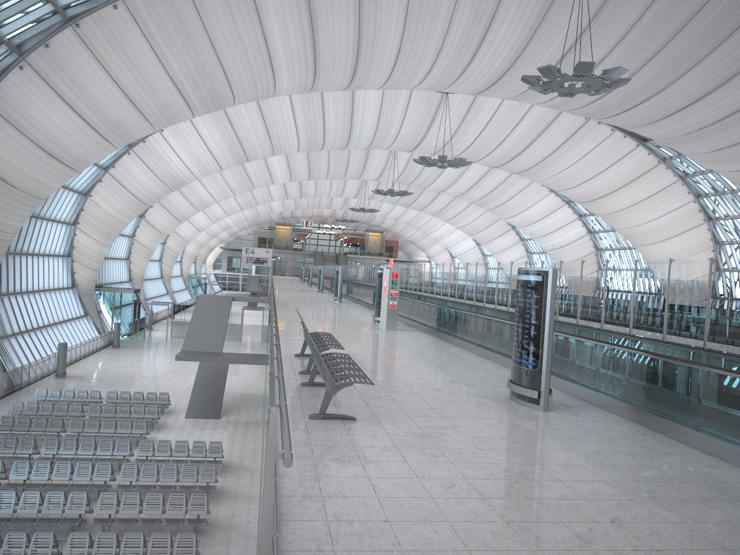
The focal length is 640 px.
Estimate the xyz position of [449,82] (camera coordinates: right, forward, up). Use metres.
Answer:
(4.18, 33.57, 10.24)

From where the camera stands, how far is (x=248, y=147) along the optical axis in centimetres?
4709

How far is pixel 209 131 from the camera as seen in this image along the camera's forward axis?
43908 millimetres

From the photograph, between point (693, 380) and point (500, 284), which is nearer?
point (693, 380)

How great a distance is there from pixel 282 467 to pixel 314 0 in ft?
79.5

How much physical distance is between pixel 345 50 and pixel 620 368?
2382 centimetres

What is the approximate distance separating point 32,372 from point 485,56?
27.5 meters

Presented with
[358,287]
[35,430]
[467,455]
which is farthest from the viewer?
[358,287]

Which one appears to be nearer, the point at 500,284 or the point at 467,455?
the point at 467,455

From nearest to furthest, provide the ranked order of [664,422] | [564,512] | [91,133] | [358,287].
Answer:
[564,512] → [664,422] → [91,133] → [358,287]

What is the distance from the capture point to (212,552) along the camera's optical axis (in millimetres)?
14733

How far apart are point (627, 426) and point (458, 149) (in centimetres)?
4486

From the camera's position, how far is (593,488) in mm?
5333

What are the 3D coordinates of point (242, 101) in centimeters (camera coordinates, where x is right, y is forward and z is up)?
(-654, 3288, 903)

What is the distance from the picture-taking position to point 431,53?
2993 cm

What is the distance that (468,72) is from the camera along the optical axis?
32043 mm

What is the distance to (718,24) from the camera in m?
27.6

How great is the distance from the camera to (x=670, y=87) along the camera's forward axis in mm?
31378

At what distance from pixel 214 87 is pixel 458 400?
24600 millimetres

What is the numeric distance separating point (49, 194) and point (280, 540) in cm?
3161

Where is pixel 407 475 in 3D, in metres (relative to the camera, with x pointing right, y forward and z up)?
(0.32, 5.34, -1.65)

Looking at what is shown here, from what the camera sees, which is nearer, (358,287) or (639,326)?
(639,326)

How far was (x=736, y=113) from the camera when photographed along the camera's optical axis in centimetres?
3200
